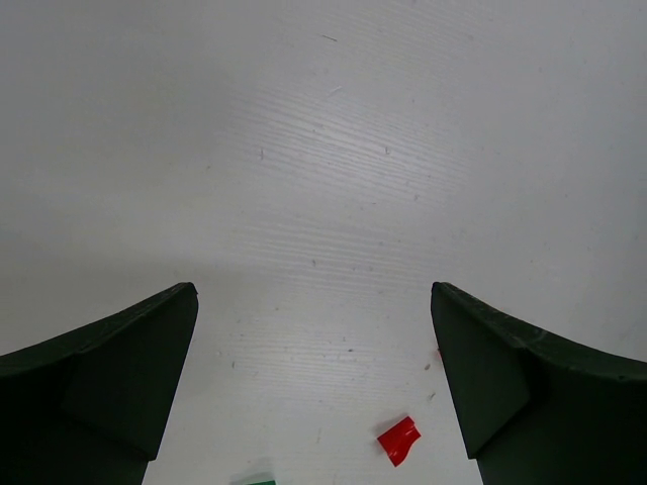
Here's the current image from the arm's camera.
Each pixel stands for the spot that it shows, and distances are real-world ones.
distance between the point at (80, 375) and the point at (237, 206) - 17.9 centimetres
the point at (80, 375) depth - 8.2 centimetres
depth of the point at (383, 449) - 31.6 centimetres
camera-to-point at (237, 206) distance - 25.2 centimetres
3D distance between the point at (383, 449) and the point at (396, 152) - 23.3 centimetres
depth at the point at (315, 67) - 25.4 centimetres
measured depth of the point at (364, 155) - 27.3 centimetres
